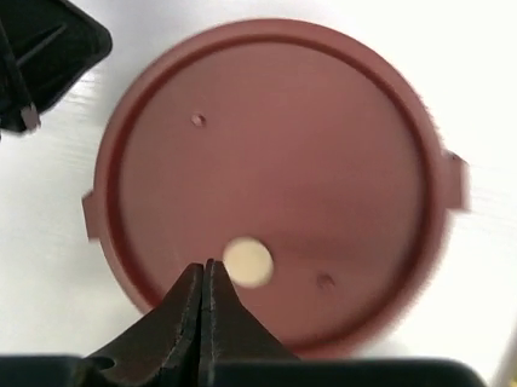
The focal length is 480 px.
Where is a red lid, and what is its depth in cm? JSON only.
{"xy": [273, 150], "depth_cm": 19.6}
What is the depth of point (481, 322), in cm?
28.6
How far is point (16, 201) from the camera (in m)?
0.317
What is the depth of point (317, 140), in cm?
19.2
